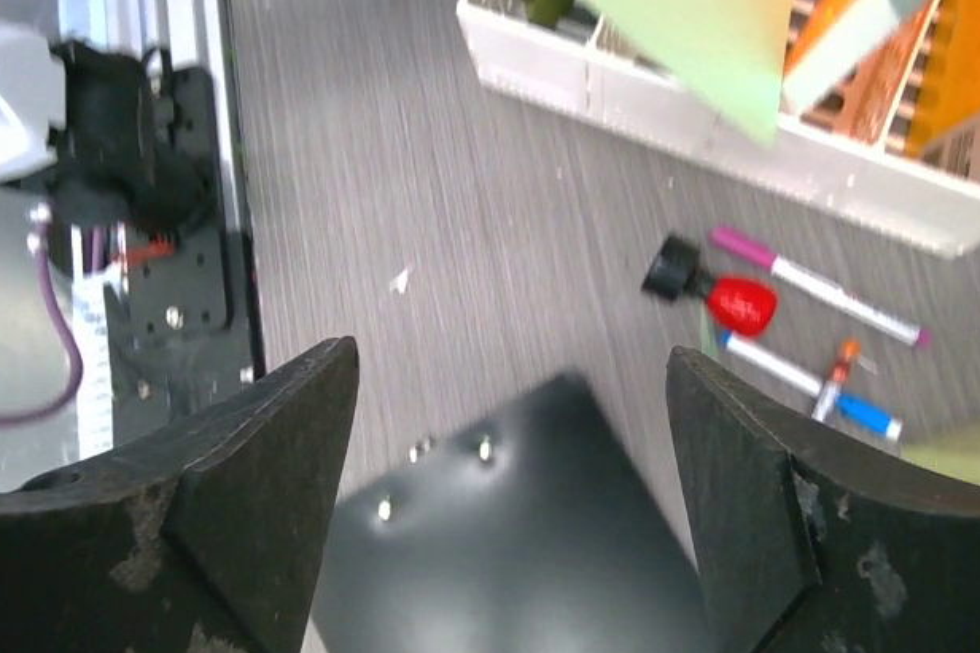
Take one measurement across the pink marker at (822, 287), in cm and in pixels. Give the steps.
Physical size ≈ 14.3 cm
Opposite edges: (713, 230), (927, 343)
Size in the image = √((927 − 713)² + (343 − 230)²) = 242 px
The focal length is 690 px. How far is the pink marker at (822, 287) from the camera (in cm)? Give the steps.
Distance = focal length × physical size / size in the image = 690 × 14.3 / 242 = 40.8 cm
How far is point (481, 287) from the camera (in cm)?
45.3
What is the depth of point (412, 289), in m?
0.46
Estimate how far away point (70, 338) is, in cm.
46.8
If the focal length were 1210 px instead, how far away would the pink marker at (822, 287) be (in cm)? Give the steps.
Distance = focal length × physical size / size in the image = 1210 × 14.3 / 242 = 71.5 cm
